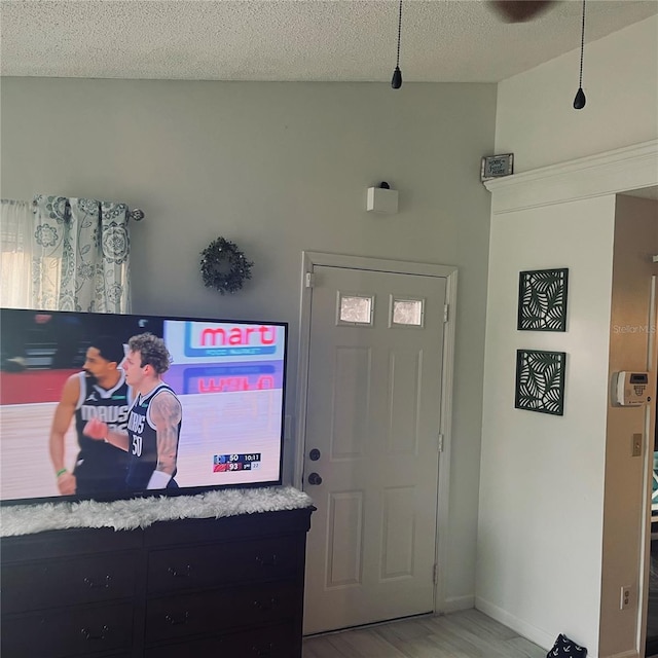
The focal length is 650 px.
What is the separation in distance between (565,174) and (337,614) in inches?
107

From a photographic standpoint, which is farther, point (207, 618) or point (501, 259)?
point (501, 259)

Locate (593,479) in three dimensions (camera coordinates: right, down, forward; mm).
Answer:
(1360, 774, 3344)

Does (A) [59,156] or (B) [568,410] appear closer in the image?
(A) [59,156]

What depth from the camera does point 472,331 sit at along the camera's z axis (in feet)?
13.2

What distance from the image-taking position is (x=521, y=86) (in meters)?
3.89

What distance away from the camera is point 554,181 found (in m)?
3.60

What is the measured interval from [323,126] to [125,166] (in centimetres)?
109

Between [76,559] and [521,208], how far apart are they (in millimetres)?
2966

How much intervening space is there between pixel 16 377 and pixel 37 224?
68 cm

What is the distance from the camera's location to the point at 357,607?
3658mm

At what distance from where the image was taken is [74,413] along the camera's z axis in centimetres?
264

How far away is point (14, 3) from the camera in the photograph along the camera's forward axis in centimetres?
222

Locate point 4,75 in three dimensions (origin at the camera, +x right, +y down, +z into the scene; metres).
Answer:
(-1.38, -1.08, 2.78)

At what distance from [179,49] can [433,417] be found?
94.7 inches

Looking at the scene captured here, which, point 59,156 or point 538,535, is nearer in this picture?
point 59,156

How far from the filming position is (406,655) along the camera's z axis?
339cm

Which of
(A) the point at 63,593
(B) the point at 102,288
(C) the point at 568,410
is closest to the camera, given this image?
(A) the point at 63,593

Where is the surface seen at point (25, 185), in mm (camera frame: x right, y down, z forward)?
(-1318, -622, 2824)

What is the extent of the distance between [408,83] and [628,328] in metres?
1.82

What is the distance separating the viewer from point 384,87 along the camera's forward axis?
3682mm

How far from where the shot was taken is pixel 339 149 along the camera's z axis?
11.7 feet

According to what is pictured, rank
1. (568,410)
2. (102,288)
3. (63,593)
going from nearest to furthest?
(63,593)
(102,288)
(568,410)
